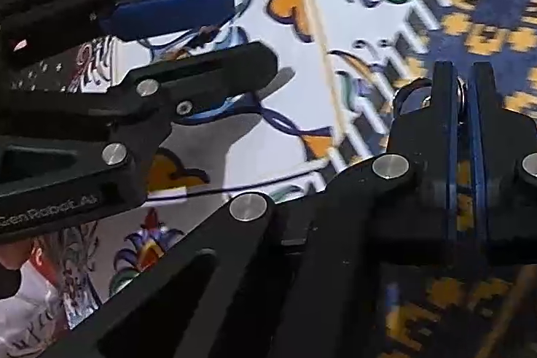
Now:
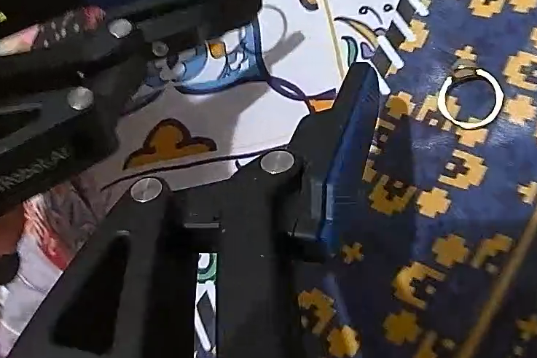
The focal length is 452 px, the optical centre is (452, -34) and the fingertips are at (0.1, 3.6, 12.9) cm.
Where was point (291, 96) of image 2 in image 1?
[284, 130]
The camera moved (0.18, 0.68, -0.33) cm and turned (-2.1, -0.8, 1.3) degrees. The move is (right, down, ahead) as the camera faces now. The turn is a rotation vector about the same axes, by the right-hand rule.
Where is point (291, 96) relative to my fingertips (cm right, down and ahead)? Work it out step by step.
In image 1: (284, 130)
Lens distortion: too large to triangulate
Depth by eye ≈ 14.6 cm
Right of the camera ≈ -5.6 cm
Down from the camera ≈ 4.6 cm
Offset = (right, down, depth) − fingertips = (-5.6, 4.6, 14.6) − (0.1, 3.6, 12.9) = (-5.7, 1.0, 1.7) cm
Between the fingers? no
